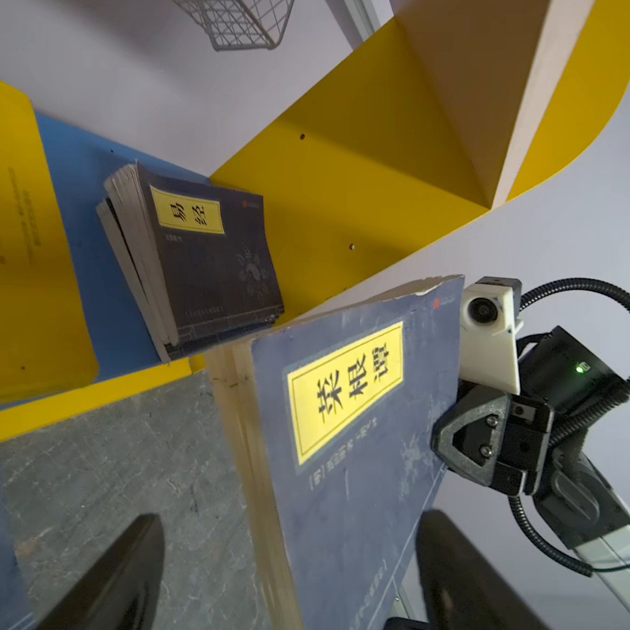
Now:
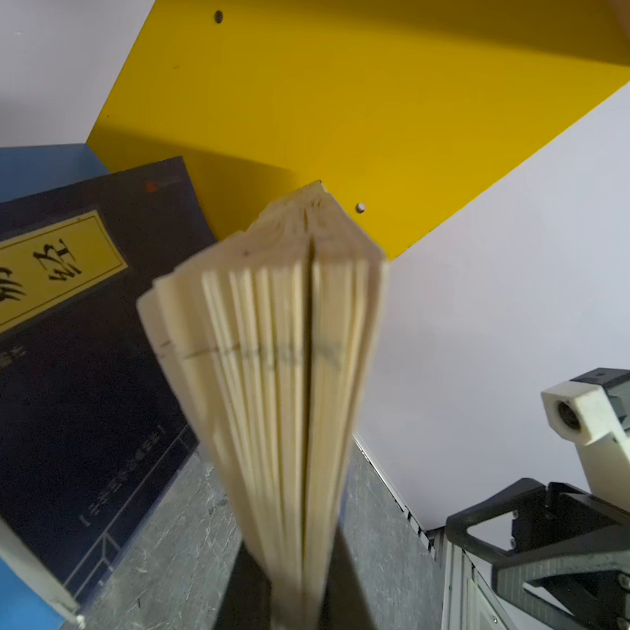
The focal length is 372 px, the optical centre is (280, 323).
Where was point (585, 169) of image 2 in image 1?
[495, 247]
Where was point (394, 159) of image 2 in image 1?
[353, 180]
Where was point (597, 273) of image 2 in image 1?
hidden
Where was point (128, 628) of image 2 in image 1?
[142, 423]
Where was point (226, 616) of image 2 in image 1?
on the gripper
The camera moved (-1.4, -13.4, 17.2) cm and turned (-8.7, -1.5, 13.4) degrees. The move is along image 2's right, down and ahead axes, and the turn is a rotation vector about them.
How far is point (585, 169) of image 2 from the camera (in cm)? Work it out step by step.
In image 1: (495, 247)
Lens distortion: small, but non-square pixels can throw off triangulation
Estimated depth: about 42.4 cm
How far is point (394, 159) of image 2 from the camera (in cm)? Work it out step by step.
In image 1: (353, 180)
Lens distortion: small, but non-square pixels can throw off triangulation
Estimated depth: about 19.2 cm
